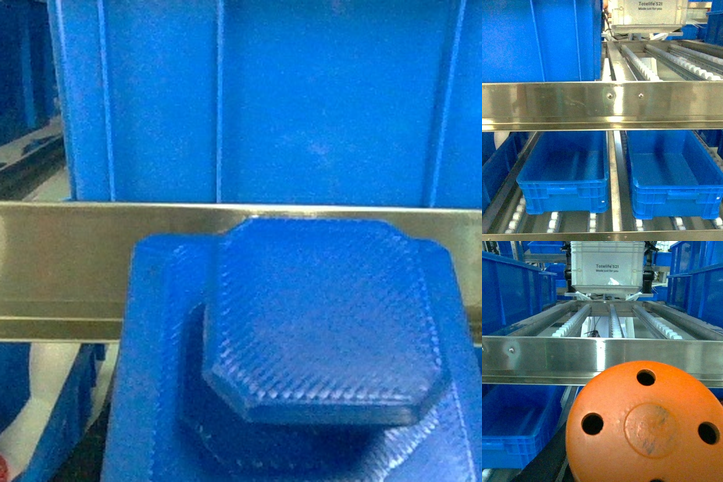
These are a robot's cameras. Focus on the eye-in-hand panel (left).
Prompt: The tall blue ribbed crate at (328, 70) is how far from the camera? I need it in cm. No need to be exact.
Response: About 32 centimeters.

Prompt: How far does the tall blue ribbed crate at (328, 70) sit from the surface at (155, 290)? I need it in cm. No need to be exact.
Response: About 28 centimeters.

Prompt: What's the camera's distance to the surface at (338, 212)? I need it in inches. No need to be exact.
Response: About 13 inches.

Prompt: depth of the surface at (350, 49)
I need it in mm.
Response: About 316 millimeters.

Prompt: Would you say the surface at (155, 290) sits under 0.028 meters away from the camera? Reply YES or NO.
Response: NO.

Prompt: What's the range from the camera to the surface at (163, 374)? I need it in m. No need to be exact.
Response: About 0.06 meters.

